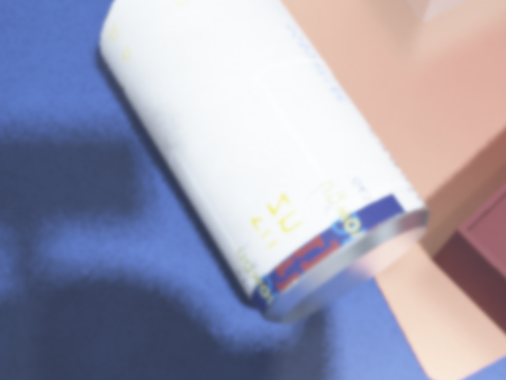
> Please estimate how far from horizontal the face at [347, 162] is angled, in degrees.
20
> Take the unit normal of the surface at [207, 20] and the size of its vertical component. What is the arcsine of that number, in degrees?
88
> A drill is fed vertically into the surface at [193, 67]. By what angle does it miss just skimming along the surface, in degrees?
67
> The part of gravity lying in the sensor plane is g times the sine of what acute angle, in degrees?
20
